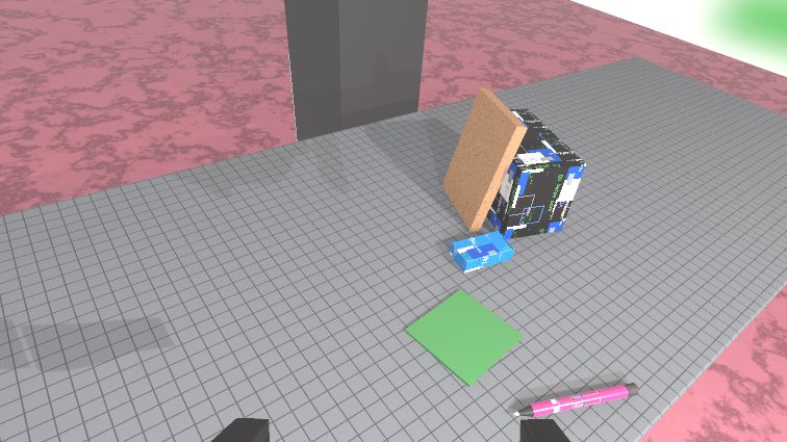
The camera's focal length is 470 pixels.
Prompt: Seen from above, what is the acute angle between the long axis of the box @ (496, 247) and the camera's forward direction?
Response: 64 deg

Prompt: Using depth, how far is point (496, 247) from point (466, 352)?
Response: 5 inches

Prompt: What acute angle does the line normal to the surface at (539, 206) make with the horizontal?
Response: 0 deg

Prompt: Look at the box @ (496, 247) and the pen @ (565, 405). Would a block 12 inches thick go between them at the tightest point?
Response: No

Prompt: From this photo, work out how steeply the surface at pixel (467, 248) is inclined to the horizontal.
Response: 0 deg

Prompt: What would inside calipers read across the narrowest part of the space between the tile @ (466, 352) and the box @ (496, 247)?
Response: 1 inch

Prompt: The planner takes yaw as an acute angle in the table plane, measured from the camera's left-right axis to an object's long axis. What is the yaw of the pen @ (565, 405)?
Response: 12 deg

